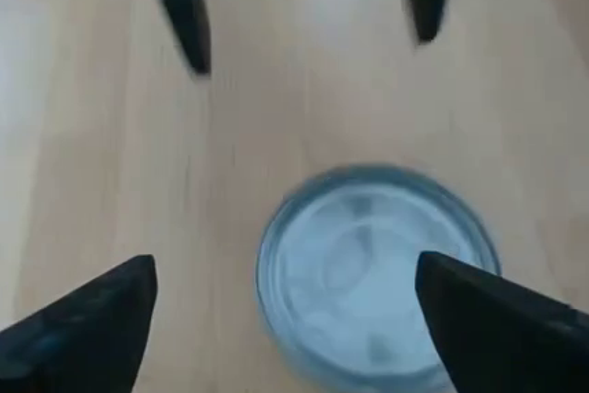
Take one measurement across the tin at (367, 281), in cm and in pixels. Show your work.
Actual span ≈ 9.8 cm
Edge pixels: (321, 384), (416, 174)
Span in pixels = √((416 − 321)² + (384 − 174)²) = 230 px
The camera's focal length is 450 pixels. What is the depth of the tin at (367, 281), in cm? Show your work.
Distance = focal length × actual span ÷ span in pixels = 450 × 9.8 ÷ 230 = 19.2 cm
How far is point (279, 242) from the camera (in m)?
0.20
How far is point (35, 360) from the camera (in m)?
0.06
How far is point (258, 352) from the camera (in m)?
0.18
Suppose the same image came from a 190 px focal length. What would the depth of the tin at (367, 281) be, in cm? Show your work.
Distance = focal length × actual span ÷ span in pixels = 190 × 9.8 ÷ 230 = 8.1 cm
